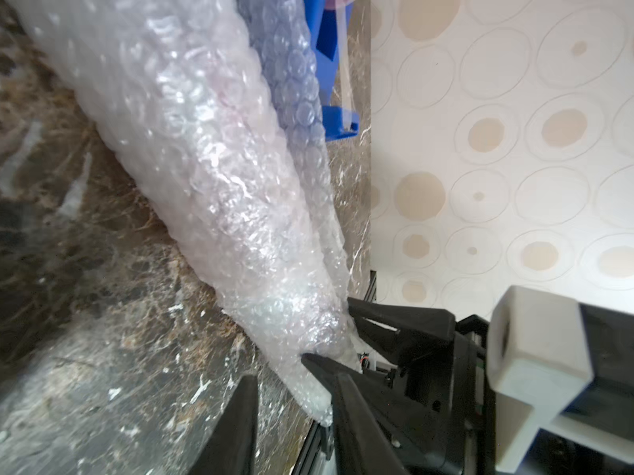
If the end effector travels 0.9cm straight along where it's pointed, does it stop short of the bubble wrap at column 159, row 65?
yep

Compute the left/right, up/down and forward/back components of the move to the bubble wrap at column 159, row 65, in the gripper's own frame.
3.5cm left, 9.4cm up, 1.9cm forward

